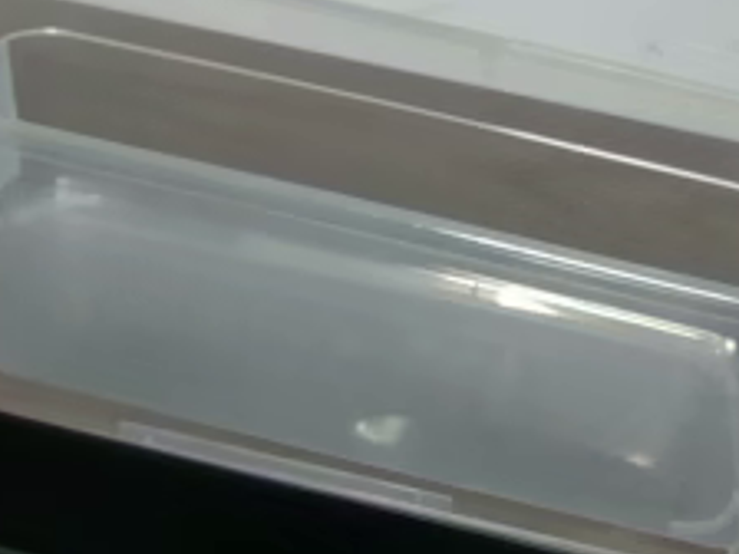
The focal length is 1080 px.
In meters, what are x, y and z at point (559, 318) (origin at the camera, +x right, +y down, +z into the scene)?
(0.052, 0.011, 0.290)

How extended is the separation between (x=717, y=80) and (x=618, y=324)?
1.124 ft

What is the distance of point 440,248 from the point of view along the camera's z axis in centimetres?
28.1

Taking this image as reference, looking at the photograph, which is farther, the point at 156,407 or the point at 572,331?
the point at 156,407

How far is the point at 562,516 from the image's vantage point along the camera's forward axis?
33.2 centimetres

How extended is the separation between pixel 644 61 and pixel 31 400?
38.2 centimetres

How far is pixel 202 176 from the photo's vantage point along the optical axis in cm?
29.0

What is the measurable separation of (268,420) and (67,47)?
0.172m

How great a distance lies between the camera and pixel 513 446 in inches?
12.72

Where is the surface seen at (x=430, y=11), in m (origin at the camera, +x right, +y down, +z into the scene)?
(0.036, -0.148, 0.597)

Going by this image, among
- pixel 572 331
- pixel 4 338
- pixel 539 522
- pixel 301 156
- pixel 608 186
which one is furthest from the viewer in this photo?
pixel 301 156

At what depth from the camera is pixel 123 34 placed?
412mm

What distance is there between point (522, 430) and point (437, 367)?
3.3cm

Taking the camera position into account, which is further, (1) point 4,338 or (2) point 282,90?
(2) point 282,90

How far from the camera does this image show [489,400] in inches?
12.39

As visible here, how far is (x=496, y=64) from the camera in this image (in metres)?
0.379

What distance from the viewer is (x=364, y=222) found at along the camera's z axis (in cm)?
28.2

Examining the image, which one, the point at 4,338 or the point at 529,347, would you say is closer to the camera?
the point at 529,347

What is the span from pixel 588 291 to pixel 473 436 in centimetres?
6.9

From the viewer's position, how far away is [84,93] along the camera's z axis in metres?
0.424

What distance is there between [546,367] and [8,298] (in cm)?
16.9

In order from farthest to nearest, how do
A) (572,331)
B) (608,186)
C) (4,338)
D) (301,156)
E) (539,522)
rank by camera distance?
(301,156) → (608,186) → (4,338) → (539,522) → (572,331)

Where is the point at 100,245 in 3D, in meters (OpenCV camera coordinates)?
(-0.077, -0.009, 0.322)
